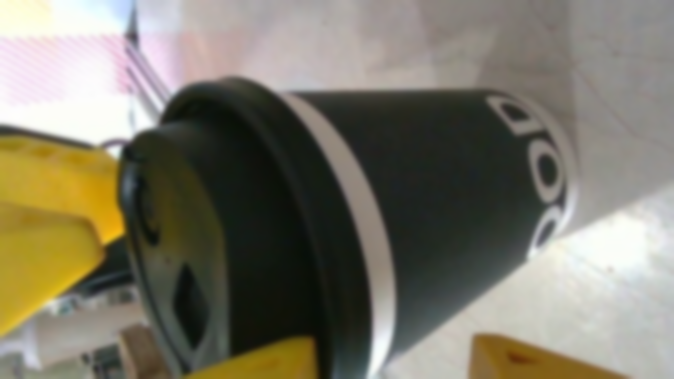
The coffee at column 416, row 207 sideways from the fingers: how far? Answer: right by 0.5 cm
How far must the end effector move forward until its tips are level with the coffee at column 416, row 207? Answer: 2.2 cm
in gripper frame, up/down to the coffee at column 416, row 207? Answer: up by 2.3 cm
